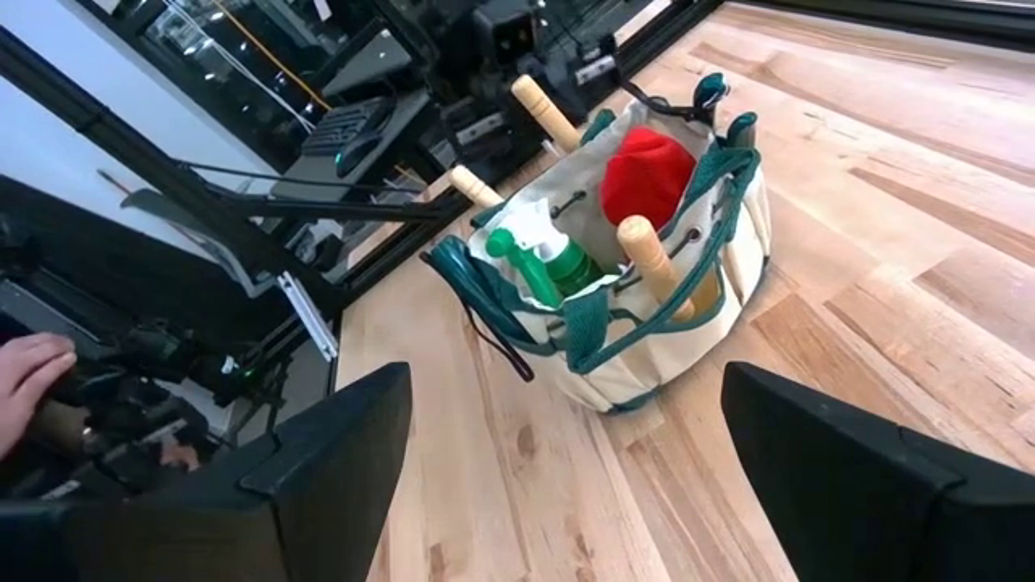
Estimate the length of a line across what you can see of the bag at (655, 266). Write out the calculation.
Physical size ≈ 17.8 cm
Opposite edges: (564, 159), (718, 340)
Size in the image = √((718 − 564)² + (340 − 159)²) = 238 px
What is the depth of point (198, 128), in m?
3.272
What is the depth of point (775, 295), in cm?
37.7
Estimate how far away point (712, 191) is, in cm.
27.8
